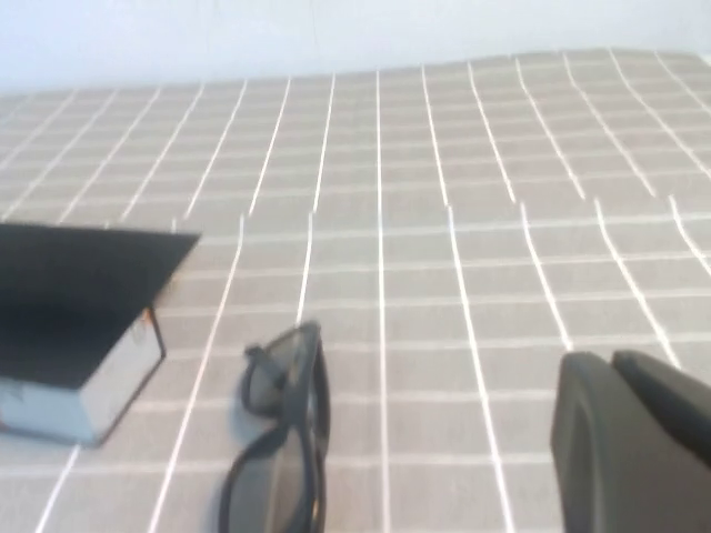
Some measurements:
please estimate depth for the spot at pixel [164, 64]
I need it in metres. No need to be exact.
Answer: 0.75 m
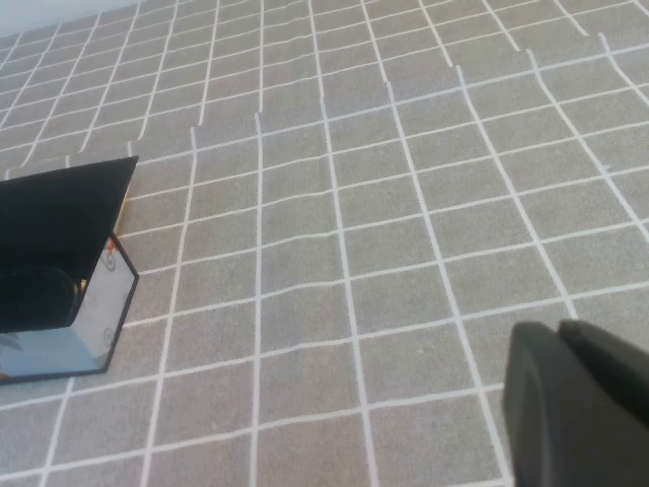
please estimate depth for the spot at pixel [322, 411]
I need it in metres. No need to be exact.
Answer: 0.29 m
